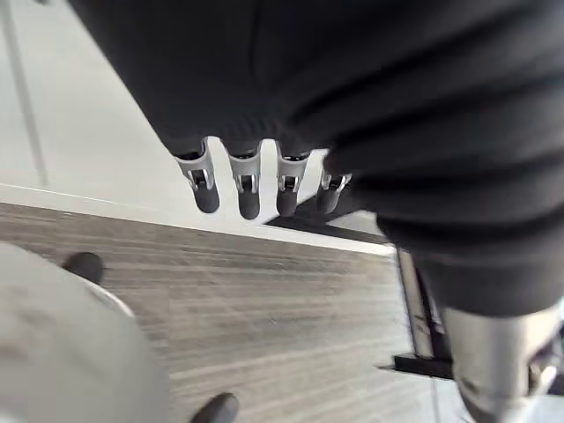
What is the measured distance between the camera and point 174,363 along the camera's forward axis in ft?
1.862

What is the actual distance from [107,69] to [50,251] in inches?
15.85

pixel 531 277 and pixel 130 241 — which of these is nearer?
pixel 531 277

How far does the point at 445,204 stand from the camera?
62mm

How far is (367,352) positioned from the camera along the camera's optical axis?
0.944m

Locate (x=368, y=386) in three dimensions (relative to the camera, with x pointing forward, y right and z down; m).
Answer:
(0.903, 0.265, 0.565)

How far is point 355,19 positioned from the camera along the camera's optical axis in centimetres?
4.6

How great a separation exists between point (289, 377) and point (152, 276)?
45.4cm

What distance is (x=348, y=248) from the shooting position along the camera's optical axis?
3.350ft

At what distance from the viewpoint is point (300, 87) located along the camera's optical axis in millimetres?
61

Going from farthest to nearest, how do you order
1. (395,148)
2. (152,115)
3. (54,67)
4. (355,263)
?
(355,263), (54,67), (152,115), (395,148)

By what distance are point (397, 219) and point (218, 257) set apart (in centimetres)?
65.3

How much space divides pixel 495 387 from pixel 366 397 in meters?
0.924

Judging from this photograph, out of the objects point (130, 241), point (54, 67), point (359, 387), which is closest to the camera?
point (54, 67)

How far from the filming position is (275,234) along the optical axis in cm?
82.8

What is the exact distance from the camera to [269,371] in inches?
27.48

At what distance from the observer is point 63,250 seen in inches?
19.55

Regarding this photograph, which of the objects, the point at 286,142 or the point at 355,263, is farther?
the point at 355,263

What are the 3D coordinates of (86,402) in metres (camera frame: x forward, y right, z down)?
(0.146, -0.113, 0.101)

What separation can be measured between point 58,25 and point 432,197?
0.993ft

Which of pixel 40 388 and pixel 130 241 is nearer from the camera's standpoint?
pixel 40 388

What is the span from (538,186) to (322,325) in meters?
0.862

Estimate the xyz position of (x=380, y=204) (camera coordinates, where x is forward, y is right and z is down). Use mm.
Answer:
(75, 25, -4)
